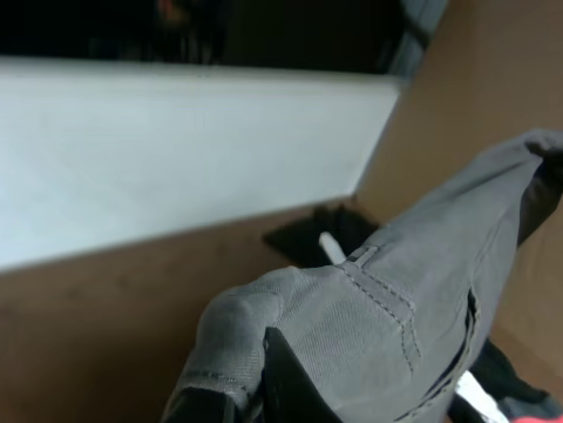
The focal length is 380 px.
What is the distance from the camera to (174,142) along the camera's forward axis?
29.15 inches

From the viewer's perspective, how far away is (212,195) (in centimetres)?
90.1

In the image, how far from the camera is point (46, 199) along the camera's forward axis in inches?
25.40

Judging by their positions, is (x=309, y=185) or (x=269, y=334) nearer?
(x=269, y=334)

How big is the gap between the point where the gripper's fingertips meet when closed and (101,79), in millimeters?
612

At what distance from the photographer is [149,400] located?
58.5cm

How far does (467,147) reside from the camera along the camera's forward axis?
0.964m

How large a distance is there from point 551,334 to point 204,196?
850 millimetres

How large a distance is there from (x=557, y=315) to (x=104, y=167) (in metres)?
1.011

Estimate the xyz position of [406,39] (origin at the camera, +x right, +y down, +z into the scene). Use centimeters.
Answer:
(33.1, -45.8, 104.1)

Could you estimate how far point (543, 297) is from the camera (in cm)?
90.5

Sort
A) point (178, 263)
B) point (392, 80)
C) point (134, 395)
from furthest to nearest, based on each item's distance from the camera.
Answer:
point (392, 80) → point (178, 263) → point (134, 395)

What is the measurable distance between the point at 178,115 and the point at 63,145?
210 millimetres

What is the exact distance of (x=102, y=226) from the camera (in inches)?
29.84

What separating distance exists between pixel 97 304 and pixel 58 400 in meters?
0.181

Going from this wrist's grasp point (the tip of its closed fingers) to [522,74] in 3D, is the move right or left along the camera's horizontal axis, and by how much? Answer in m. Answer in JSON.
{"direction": "right", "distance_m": 0.522}

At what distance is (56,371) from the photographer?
1.869 ft

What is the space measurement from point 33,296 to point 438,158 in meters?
0.977

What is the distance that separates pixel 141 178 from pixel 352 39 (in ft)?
1.989

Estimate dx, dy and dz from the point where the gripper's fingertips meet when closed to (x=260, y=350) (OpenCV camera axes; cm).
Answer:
(0.5, -0.6, -1.8)

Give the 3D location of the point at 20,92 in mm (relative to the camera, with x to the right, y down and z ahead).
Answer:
(-379, -173, 521)

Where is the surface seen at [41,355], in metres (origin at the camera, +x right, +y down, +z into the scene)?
(-0.389, 0.233, 0.583)

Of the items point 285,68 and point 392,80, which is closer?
point 285,68

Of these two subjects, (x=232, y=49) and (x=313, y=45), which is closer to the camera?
(x=232, y=49)

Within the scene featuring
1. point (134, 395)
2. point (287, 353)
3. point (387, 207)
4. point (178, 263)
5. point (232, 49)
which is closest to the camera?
point (287, 353)

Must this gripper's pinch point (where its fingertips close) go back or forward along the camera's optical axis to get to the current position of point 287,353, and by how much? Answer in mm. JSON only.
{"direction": "back", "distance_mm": 18}

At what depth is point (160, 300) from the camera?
73.9 centimetres
